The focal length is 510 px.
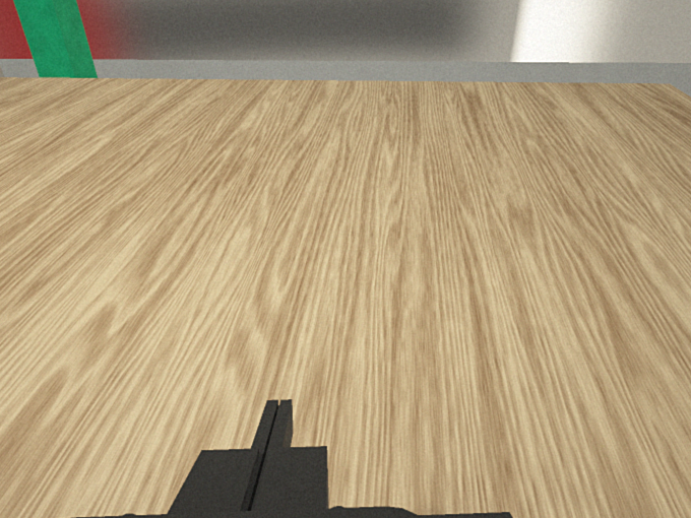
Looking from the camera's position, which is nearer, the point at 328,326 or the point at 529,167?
the point at 328,326

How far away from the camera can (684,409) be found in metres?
0.240

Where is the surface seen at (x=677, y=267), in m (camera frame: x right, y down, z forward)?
(0.220, 0.006, 0.338)

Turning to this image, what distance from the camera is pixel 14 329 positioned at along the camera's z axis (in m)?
0.295

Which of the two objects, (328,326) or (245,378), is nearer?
(245,378)

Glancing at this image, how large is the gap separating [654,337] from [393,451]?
16.6 cm

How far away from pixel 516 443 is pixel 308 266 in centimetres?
17.5

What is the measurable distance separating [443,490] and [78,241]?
0.312 meters

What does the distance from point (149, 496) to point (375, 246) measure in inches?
8.53

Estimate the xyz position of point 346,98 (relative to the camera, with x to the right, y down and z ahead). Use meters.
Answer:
(0.001, -0.214, 0.679)

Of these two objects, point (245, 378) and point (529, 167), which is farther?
point (529, 167)

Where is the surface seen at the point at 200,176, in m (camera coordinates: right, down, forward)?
(-0.135, -0.077, 0.473)

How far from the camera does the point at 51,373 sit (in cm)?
26.5

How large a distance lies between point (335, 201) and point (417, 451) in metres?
0.246

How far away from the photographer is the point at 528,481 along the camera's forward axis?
0.210 m

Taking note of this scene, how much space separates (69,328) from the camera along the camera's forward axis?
295mm

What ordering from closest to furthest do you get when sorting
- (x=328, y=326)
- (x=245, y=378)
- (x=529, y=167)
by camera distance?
(x=245, y=378), (x=328, y=326), (x=529, y=167)

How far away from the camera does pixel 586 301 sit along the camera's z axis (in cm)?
31.0

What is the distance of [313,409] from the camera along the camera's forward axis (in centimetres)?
24.3

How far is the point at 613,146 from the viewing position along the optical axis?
1.704 feet

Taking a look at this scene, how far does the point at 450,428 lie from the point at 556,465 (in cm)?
4.6

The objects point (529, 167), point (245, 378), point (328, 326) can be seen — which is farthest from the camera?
point (529, 167)

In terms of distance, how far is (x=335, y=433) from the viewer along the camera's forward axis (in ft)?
0.759
